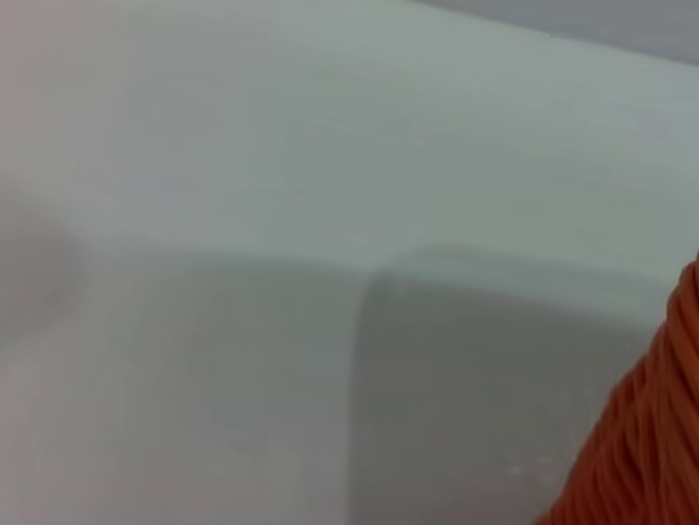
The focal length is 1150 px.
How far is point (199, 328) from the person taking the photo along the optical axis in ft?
0.855

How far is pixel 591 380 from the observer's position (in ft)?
1.007

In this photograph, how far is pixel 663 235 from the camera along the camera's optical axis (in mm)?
343

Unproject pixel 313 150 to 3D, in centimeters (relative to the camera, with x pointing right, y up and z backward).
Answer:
(-0.9, 2.9, -29.6)

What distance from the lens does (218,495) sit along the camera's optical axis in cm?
24.6

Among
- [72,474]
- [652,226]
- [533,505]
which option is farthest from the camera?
[652,226]

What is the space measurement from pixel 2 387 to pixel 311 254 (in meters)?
0.080

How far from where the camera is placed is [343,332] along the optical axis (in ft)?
0.910

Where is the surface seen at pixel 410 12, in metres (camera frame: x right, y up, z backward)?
(0.017, 0.072, -0.332)

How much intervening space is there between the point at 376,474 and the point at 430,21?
0.455 ft

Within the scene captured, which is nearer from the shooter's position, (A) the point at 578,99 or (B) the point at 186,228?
(B) the point at 186,228

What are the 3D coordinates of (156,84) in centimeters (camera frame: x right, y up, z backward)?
(-4.7, 4.3, -28.3)

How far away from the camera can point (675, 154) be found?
0.360 metres

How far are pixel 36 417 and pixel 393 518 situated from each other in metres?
0.081

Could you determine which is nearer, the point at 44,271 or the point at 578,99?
the point at 44,271

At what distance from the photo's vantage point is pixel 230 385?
0.258 meters

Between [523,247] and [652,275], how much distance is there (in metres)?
0.046

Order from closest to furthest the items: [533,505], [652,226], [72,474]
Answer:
1. [72,474]
2. [533,505]
3. [652,226]

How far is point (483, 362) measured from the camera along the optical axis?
0.961 ft

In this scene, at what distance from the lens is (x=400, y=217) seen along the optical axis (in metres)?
0.300

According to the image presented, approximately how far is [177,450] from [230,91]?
0.309 ft

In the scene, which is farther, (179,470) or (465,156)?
(465,156)
